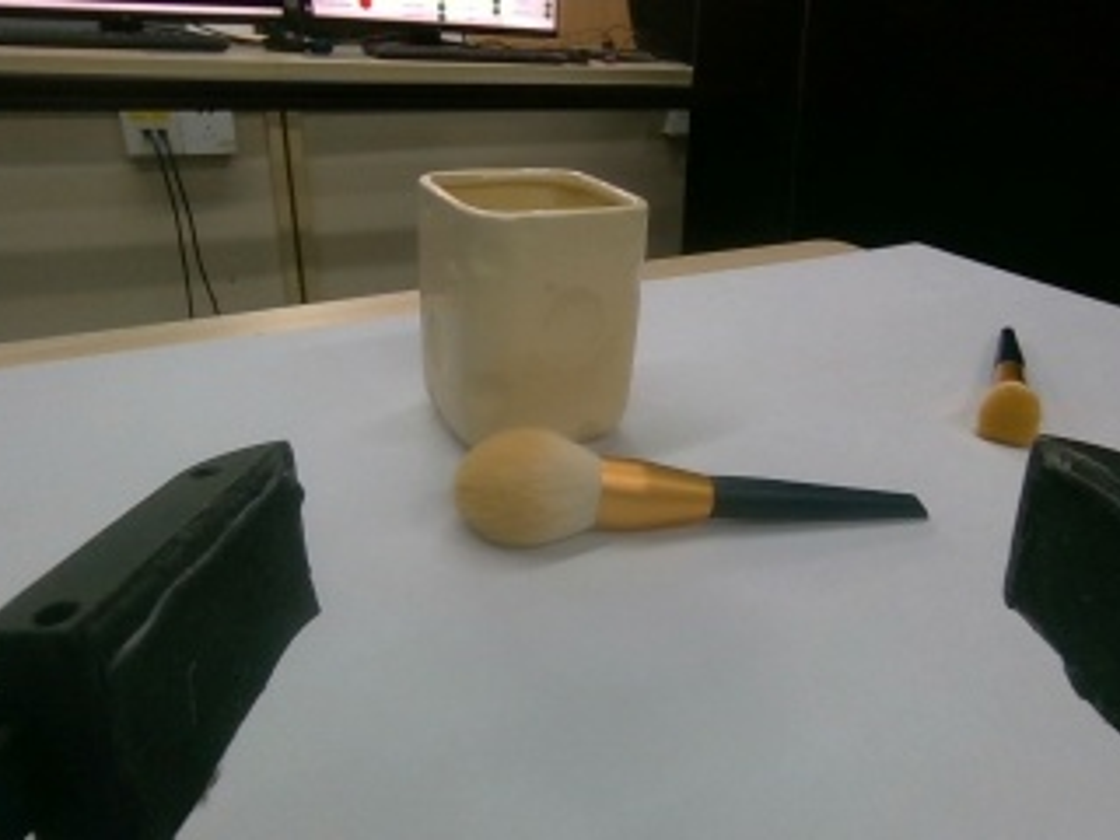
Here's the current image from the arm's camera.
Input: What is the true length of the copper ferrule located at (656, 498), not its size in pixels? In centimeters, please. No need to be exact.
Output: ~4 cm
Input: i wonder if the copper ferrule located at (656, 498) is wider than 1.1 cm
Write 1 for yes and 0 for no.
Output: 1
